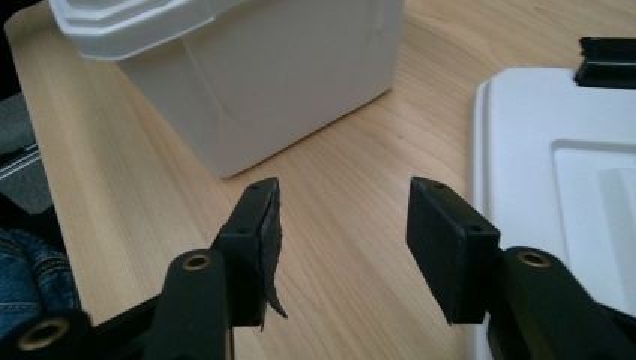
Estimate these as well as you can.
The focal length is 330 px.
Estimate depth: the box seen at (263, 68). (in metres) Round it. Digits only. 0.17
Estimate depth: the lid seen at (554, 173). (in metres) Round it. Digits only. 0.18
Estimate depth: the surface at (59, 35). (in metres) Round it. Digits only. 0.37
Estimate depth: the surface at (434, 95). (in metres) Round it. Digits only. 0.25
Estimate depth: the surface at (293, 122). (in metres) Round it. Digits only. 0.22
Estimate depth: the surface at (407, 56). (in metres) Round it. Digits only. 0.27
